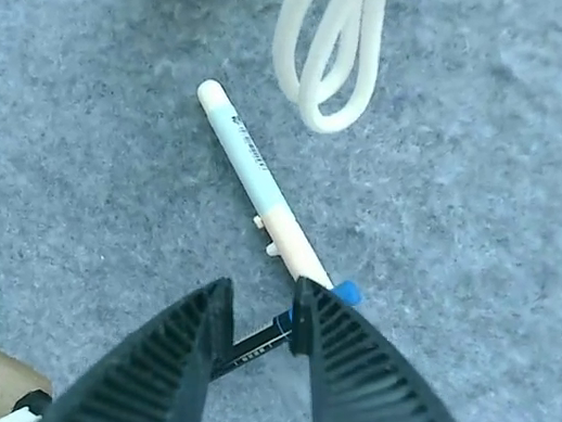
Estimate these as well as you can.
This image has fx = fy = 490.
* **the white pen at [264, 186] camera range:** 19.2cm
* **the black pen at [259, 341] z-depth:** 18.8cm
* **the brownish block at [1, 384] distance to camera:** 21.8cm
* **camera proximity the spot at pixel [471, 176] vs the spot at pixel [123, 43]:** The spot at pixel [471, 176]
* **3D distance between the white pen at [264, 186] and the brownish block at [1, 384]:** 15.0cm
